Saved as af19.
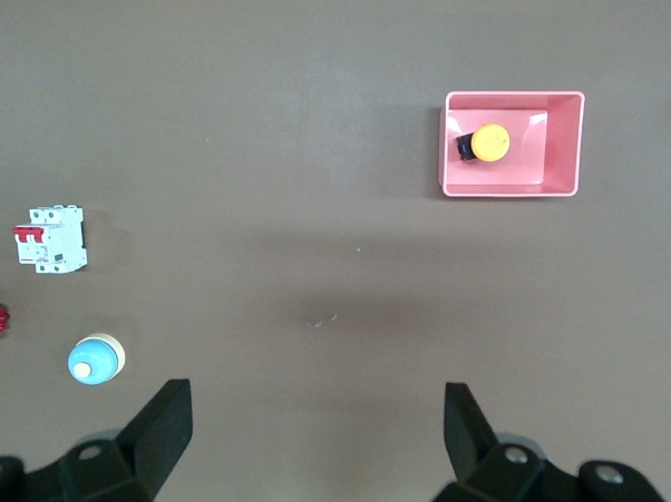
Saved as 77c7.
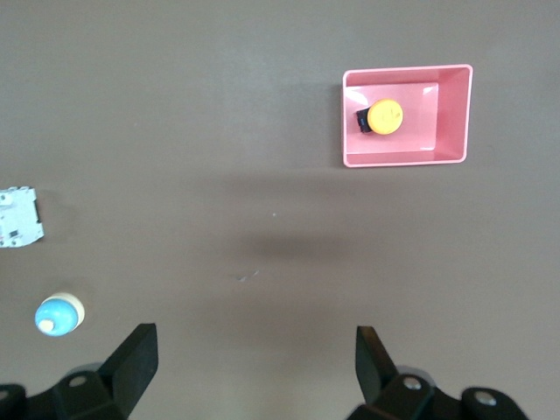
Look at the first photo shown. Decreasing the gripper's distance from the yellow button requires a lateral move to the right.
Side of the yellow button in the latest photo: right.
